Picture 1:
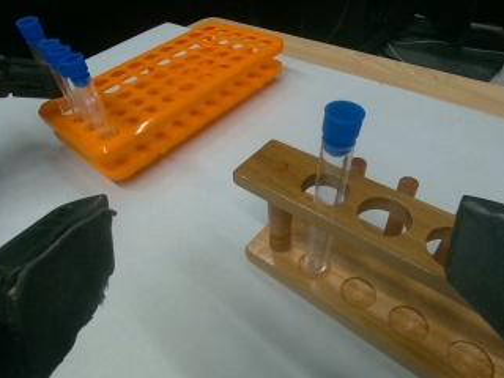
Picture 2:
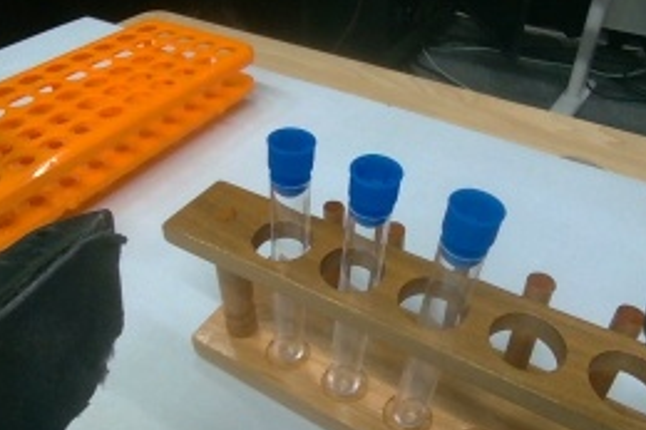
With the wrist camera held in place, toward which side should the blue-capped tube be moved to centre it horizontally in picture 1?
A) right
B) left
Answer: A
